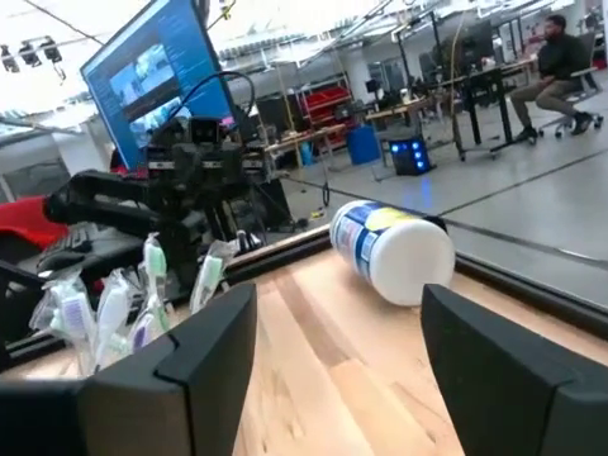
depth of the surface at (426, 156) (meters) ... 5.20
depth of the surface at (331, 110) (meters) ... 5.93
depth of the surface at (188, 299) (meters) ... 0.76
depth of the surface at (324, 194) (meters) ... 5.24
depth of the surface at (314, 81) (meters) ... 5.84
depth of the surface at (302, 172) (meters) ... 6.31
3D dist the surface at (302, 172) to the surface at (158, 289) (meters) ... 6.01
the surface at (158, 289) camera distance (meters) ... 0.37
